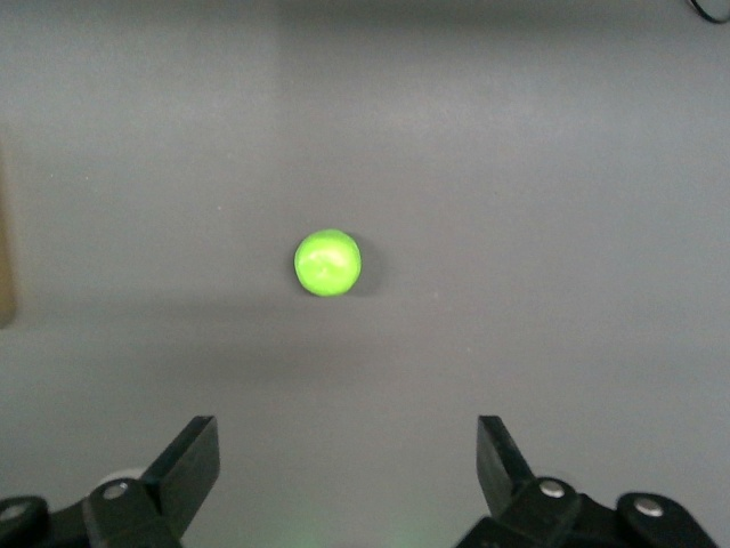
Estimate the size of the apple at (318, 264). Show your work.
True size: about 7.7 cm
Opposite edges: (294, 270), (360, 256)
Size in the image = sqrt((360 - 294)^2 + (270 - 256)^2) = 67 px
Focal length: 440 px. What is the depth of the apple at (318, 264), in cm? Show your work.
Depth = focal length * true size / size in the image = 440 * 7.7 / 67 = 50.6 cm
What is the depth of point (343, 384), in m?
0.597
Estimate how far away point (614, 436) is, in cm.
61.1
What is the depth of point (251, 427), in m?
0.611
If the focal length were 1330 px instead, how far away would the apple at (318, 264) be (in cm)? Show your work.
Depth = focal length * true size / size in the image = 1330 * 7.7 / 67 = 152.9 cm
